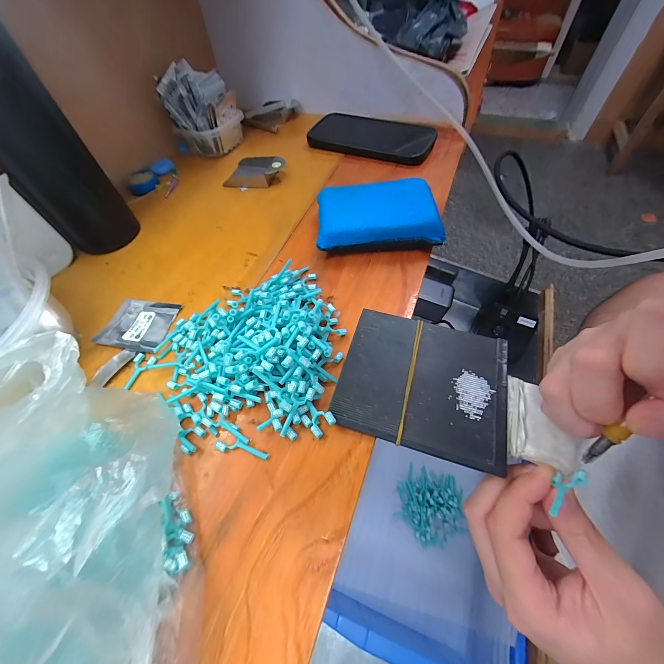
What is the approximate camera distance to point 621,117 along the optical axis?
162.4 cm

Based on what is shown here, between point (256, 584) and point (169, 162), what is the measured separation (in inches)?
18.22

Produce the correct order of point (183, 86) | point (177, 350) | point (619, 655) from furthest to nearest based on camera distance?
point (183, 86) → point (177, 350) → point (619, 655)

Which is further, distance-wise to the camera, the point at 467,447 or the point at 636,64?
the point at 636,64

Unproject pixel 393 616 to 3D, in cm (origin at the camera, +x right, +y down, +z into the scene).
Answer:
(6.7, 31.1, 31.8)

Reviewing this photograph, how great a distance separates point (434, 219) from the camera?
0.829 feet

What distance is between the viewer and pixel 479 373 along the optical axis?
0.656 feet

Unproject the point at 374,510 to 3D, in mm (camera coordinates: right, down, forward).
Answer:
(54, 225, 368)

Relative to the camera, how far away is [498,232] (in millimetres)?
1515

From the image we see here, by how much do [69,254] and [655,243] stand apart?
194.6cm

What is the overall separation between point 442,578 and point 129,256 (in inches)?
19.62

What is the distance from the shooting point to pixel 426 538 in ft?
1.169

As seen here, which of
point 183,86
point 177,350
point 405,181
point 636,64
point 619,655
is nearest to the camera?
point 619,655

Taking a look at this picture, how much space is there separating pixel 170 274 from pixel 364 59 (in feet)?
1.250

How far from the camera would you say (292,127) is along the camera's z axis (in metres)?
0.427

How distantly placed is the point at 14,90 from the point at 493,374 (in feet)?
1.309

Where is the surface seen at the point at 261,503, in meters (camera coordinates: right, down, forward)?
(-0.041, 0.099, 0.168)

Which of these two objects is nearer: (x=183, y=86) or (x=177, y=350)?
(x=177, y=350)

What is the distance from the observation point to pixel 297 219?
1.021ft

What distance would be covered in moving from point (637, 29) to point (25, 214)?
2544 mm

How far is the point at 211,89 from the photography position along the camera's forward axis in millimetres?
351

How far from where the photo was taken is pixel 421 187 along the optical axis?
0.902 ft

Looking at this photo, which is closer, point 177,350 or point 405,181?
point 177,350
